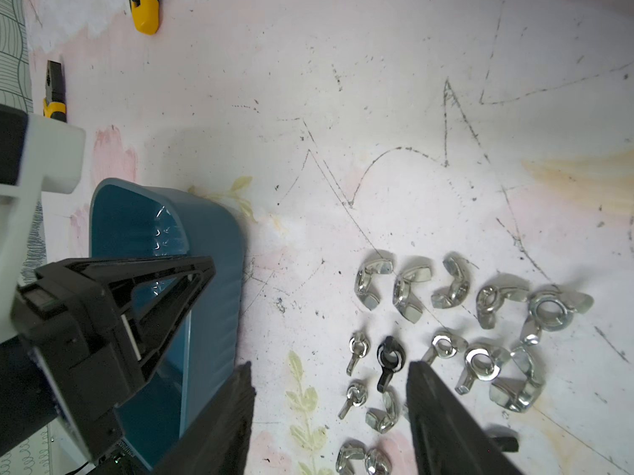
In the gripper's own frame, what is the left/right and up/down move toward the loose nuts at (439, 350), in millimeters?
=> right: 74 millimetres and down: 73 millimetres
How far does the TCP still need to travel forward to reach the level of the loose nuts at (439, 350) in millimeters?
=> 72 millimetres
